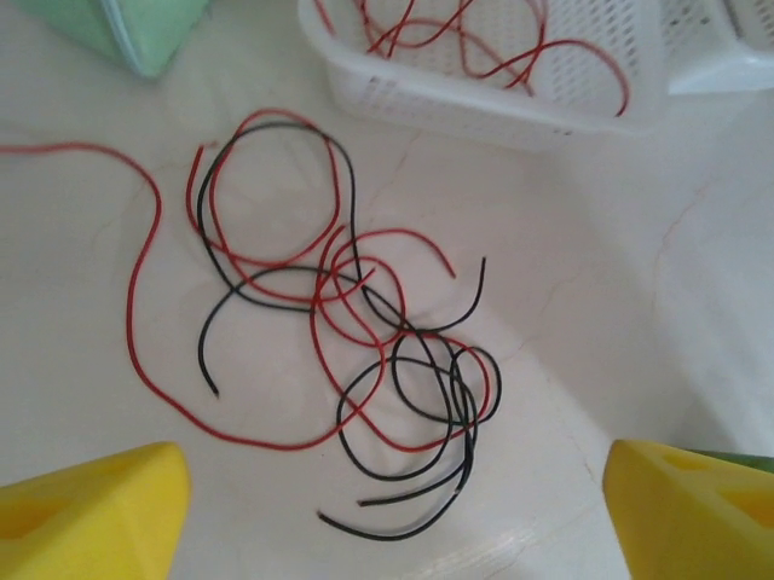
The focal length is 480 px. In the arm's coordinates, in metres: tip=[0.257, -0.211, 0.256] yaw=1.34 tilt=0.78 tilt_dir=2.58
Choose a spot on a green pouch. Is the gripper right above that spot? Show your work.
Green pouch: pixel (138, 33)
Going straight down, the gripper lands at: (284, 438)
Offset right in the picture ≈ -0.106 m
Offset up in the picture ≈ 0.238 m
Picture right, in the arm's axes = (cos(yaw), sin(yaw)) = (cos(1.34), sin(1.34)) = (0.229, 0.973)
Picture up, in the arm's axes = (-sin(yaw), cos(yaw)) = (-0.973, 0.229)
Move = offset right × picture right + offset up × picture up = -0.106 × (0.229, 0.973) + 0.238 × (-0.973, 0.229) = (-0.256, -0.049) m
Goal = tip + move = (0.257, -0.211) + (-0.256, -0.049) = (0.001, -0.260) m
Distance to move = √((-0.256)² + (-0.049)²) = 0.261 m
Lined up (within 0.02 m)? 0.261 ≥ 0.02, so no
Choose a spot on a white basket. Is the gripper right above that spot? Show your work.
White basket: pixel (420, 90)
Going straight down, the gripper lands at: (284, 438)
Offset right in the picture ≈ 0.060 m
Offset up in the picture ≈ 0.201 m
Picture right, in the arm's axes = (cos(yaw), sin(yaw)) = (cos(1.34), sin(1.34)) = (0.229, 0.973)
Picture up, in the arm's axes = (-sin(yaw), cos(yaw)) = (-0.973, 0.229)
Move = offset right × picture right + offset up × picture up = 0.060 × (0.229, 0.973) + 0.201 × (-0.973, 0.229) = (-0.182, 0.104) m
Goal = tip + move = (0.257, -0.211) + (-0.182, 0.104) = (0.075, -0.107) m
Distance to move = √((-0.182)² + 0.104²) = 0.210 m
Lined up (within 0.02 m)? 0.210 ≥ 0.02, so no
